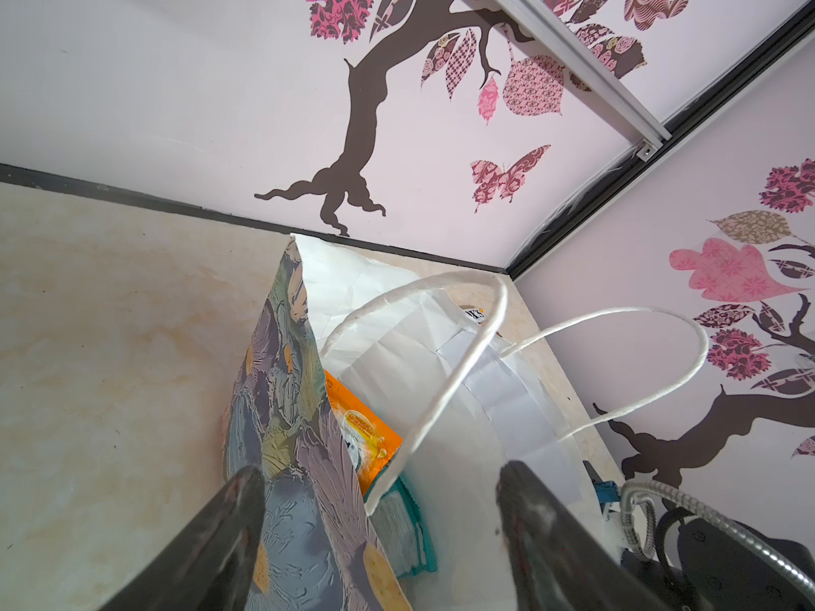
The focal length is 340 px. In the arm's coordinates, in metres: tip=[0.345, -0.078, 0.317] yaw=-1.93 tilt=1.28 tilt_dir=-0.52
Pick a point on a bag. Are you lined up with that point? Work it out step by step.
Bag: pixel (280, 401)
Where the gripper would land, going straight down: (200, 599)
Error right in the picture ≈ -0.013 m (measured in the arm's xy plane; from this camera angle, the point appears right of the landing spot)
Error up in the picture ≈ 0.060 m
Picture right, in the arm's axes = (cos(yaw), sin(yaw)) = (cos(-1.93), sin(-1.93)) = (-0.352, -0.936)
Picture up, in the arm's axes = (-sin(yaw), cos(yaw)) = (0.936, -0.352)
Move = error right × picture right + error up × picture up = -0.013 × (-0.352, -0.936) + 0.060 × (0.936, -0.352) = (0.061, -0.009) m
New position = tip + move = (0.345, -0.078) + (0.061, -0.009) = (0.406, -0.087) m
Length of the move = √(0.061² + (-0.009)²) = 0.062 m
Lined up (within 0.02 m)? 0.062 ≥ 0.02, so no
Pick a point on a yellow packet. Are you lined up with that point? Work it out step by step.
Yellow packet: pixel (372, 440)
Where the gripper would land, going straight down: (200, 599)
Error right in the picture ≈ 0.065 m
Error up in the picture ≈ 0.071 m
Picture right, in the arm's axes = (cos(yaw), sin(yaw)) = (cos(-1.93), sin(-1.93)) = (-0.352, -0.936)
Picture up, in the arm's axes = (-sin(yaw), cos(yaw)) = (0.936, -0.352)
Move = error right × picture right + error up × picture up = 0.065 × (-0.352, -0.936) + 0.071 × (0.936, -0.352) = (0.044, -0.086) m
New position = tip + move = (0.345, -0.078) + (0.044, -0.086) = (0.389, -0.164) m
Length of the move = √(0.044² + (-0.086)²) = 0.097 m
Lined up (within 0.02 m)? 0.097 ≥ 0.02, so no
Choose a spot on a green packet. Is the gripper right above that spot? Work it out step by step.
Green packet: pixel (396, 518)
Where the gripper would land, going straight down: (200, 599)
Error right in the picture ≈ 0.134 m
Error up in the picture ≈ 0.049 m
Picture right, in the arm's axes = (cos(yaw), sin(yaw)) = (cos(-1.93), sin(-1.93)) = (-0.352, -0.936)
Picture up, in the arm's axes = (-sin(yaw), cos(yaw)) = (0.936, -0.352)
Move = error right × picture right + error up × picture up = 0.134 × (-0.352, -0.936) + 0.049 × (0.936, -0.352) = (-0.001, -0.143) m
New position = tip + move = (0.345, -0.078) + (-0.001, -0.143) = (0.344, -0.221) m
Length of the move = √((-0.001)² + (-0.143)²) = 0.143 m
Lined up (within 0.02 m)? 0.143 ≥ 0.02, so no
